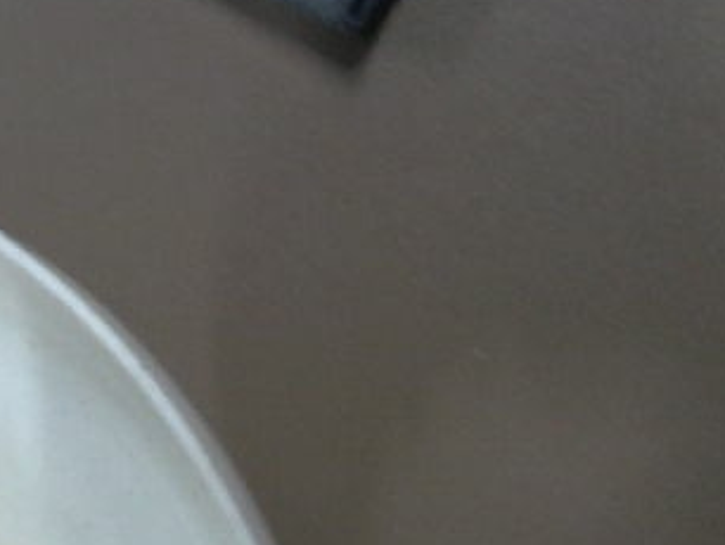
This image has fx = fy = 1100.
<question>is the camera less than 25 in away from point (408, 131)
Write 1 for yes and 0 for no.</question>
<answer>1</answer>
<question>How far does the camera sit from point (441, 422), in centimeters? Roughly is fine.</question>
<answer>Around 25 cm.</answer>
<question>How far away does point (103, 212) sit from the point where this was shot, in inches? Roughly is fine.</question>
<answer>It's about 11 in away.</answer>
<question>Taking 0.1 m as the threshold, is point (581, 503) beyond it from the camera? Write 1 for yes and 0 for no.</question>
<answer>1</answer>
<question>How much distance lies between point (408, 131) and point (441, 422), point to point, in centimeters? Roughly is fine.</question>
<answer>approx 7 cm</answer>
